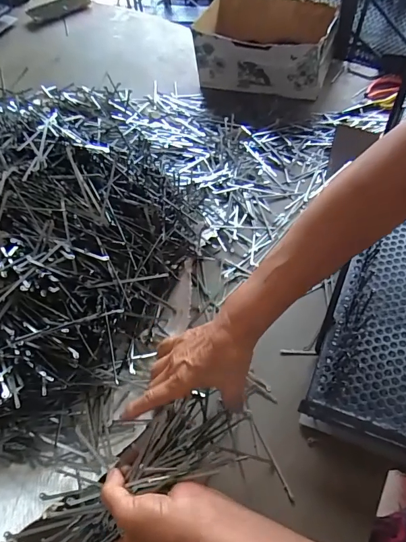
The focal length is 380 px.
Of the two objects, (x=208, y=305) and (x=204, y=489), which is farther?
(x=208, y=305)

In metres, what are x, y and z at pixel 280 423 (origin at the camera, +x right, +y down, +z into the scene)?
(0.099, 0.192, 0.459)

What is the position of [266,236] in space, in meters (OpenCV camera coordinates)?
(0.109, -0.055, 0.636)

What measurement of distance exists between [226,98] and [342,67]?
0.893ft

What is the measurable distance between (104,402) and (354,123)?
0.702 m

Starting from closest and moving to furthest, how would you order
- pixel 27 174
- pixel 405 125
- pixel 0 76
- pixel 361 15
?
pixel 405 125
pixel 27 174
pixel 361 15
pixel 0 76

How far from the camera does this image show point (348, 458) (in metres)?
0.439

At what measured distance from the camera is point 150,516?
1.100ft

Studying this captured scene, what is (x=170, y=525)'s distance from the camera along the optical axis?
329mm

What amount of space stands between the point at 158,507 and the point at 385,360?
0.281 metres

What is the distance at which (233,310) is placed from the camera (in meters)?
0.380

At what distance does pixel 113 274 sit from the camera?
0.482 meters

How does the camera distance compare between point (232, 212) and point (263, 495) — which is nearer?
point (263, 495)

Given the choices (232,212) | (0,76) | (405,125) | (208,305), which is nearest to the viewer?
(405,125)

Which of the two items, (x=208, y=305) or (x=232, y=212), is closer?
(x=208, y=305)

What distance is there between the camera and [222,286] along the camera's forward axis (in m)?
0.584

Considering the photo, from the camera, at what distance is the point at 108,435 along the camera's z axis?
1.545 feet

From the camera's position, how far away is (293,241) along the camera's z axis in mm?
352

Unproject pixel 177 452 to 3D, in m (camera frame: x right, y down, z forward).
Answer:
(-0.026, 0.196, 0.396)

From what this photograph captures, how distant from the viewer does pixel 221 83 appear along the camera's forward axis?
88.7 cm

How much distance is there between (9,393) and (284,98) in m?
0.759

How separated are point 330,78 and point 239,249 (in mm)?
511

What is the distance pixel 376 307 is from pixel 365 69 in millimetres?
664
